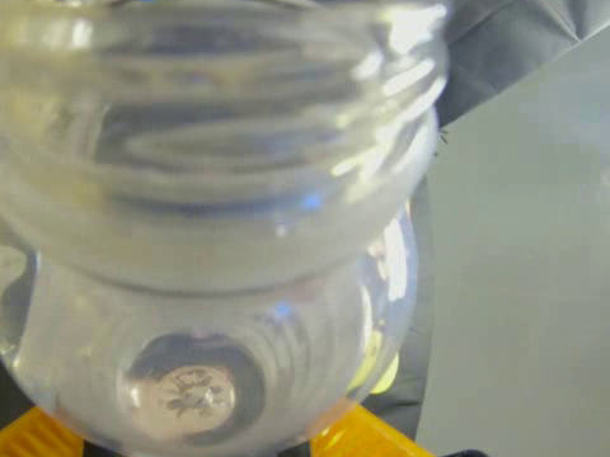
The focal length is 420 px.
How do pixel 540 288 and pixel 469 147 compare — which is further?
pixel 469 147

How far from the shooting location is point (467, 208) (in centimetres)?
152.2

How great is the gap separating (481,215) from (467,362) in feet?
1.98

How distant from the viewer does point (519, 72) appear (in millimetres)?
1295

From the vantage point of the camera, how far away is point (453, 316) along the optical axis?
144.8 cm

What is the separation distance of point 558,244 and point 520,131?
20.50 inches

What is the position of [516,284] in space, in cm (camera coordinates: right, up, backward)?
(75.1, -22.5, -131.3)

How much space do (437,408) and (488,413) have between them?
0.714ft

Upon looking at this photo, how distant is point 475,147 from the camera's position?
1.56 meters

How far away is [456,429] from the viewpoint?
1258 mm

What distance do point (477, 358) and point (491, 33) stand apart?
1.23 m

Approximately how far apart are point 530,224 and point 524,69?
62.3cm

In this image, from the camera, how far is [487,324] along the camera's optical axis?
1342 millimetres

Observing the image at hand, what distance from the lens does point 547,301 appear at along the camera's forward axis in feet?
3.92

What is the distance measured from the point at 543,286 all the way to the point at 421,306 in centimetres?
44.8

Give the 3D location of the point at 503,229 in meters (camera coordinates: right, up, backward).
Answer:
(0.731, -0.011, -1.396)

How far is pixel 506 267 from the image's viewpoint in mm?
1353

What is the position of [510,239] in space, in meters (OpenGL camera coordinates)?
(0.745, -0.051, -1.369)

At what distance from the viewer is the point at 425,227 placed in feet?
4.70
